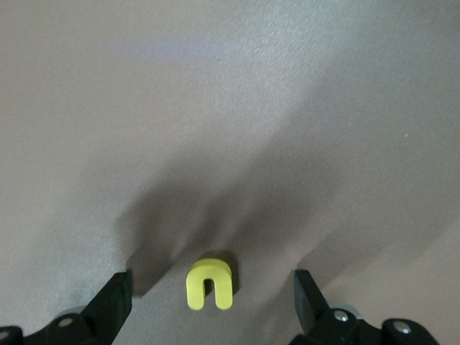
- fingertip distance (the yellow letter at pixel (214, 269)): 0.028 metres
